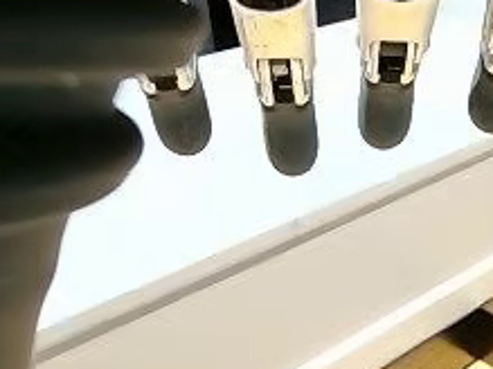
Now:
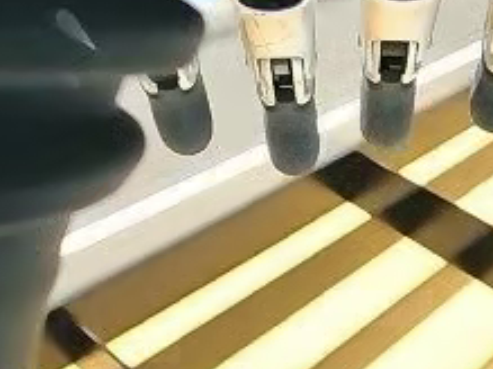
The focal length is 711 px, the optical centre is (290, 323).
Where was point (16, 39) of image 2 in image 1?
on the gripper
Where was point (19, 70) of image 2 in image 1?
on the gripper
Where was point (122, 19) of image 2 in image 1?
on the gripper
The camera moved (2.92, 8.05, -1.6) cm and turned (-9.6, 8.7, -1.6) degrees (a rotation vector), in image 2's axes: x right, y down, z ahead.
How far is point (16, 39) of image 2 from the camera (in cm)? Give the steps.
Same point in image 1: it moves with the camera, so can't triangulate
Estimated depth ≈ 6.1 cm
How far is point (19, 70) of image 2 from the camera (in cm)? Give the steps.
Same point in image 1: it moves with the camera, so can't triangulate
Estimated depth ≈ 6.2 cm
